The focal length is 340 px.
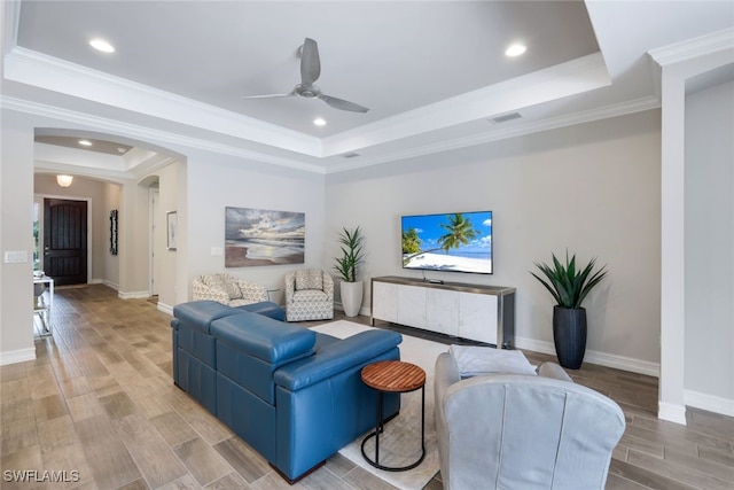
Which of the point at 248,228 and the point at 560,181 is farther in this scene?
the point at 248,228

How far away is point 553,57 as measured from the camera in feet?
10.4

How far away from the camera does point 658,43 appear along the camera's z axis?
2.43m

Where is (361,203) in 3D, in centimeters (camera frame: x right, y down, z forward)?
(-9, -75, 608)

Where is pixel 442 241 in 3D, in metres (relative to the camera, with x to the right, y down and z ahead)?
(1.09, -0.05, 4.86)

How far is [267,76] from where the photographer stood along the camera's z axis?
3551mm

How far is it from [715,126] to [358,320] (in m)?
4.68

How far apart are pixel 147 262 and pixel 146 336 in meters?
3.77

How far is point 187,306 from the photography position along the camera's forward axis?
2.83 metres

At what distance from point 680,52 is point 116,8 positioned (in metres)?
4.22

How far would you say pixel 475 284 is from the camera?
15.1 ft

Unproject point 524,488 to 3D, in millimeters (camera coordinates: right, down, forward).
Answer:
(656, 1011, 1399)

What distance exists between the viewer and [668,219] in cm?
254

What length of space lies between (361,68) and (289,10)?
98 cm

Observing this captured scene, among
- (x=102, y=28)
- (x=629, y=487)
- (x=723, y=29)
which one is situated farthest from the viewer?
(x=102, y=28)

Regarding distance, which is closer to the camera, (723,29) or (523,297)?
(723,29)

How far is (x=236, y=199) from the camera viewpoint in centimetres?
544

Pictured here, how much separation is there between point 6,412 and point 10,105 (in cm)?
308

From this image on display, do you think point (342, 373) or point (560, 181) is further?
point (560, 181)

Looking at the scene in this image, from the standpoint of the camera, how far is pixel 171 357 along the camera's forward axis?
385 centimetres

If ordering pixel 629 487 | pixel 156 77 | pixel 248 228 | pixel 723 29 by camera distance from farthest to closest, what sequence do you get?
pixel 248 228
pixel 156 77
pixel 723 29
pixel 629 487

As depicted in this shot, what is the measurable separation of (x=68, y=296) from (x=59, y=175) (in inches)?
108

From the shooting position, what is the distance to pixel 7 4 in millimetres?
2260
